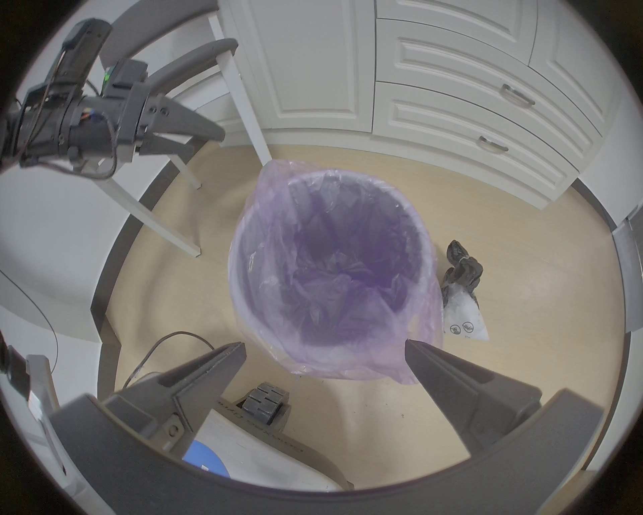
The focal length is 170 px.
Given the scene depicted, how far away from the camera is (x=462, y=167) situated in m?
0.470

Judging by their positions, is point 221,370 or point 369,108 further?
point 369,108

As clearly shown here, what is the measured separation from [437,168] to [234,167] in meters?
0.822

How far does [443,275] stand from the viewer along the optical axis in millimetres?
380

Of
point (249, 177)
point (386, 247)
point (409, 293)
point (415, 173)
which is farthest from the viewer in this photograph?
point (249, 177)

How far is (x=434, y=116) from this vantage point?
363 millimetres

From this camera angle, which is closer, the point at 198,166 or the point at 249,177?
the point at 249,177

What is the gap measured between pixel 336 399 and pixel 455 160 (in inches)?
31.08

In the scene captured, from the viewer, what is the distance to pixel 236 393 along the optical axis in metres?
0.324

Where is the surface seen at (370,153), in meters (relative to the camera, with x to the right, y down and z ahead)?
(0.188, -0.396, 0.584)

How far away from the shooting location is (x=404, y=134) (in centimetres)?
46.1

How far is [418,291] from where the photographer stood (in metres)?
0.147

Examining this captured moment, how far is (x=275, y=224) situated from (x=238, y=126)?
72.7cm

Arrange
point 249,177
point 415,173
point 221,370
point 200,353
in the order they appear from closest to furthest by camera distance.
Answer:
point 221,370, point 200,353, point 415,173, point 249,177

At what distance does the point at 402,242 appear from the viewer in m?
0.204

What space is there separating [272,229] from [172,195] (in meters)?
0.862

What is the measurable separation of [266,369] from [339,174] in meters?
0.413

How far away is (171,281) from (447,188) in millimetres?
985

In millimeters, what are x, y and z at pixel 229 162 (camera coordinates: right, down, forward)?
(-423, -443, 685)

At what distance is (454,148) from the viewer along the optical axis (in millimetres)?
419

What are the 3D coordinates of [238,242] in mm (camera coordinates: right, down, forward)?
(-101, -19, 198)

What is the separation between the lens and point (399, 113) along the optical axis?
403mm

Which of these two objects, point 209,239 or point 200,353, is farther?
point 209,239
